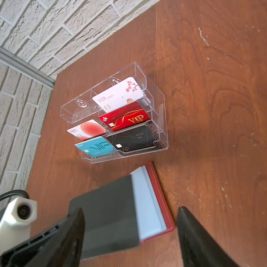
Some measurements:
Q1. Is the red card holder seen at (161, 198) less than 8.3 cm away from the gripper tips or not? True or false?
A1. False.

